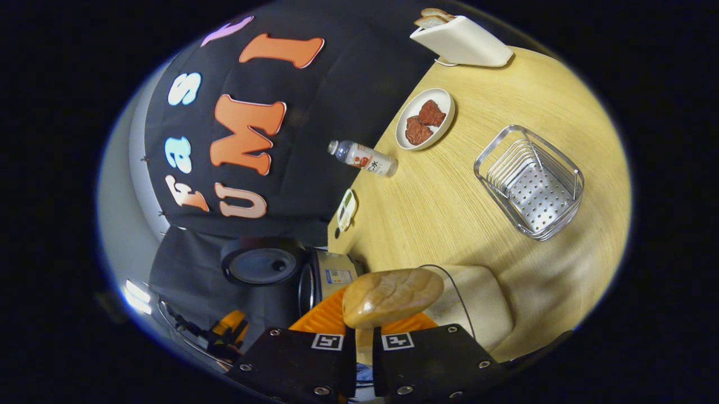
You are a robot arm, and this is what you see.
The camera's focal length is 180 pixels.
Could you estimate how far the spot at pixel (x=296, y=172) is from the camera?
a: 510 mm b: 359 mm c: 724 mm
c
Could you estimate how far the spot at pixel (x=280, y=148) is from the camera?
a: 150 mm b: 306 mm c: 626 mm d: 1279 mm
c
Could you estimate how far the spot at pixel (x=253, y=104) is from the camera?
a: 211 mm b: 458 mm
b
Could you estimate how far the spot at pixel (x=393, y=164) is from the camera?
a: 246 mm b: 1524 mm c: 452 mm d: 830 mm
c
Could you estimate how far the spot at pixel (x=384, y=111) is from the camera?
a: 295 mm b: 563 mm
b
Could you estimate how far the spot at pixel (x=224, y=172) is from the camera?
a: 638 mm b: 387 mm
a
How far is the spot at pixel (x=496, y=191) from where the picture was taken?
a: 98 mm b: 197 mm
b
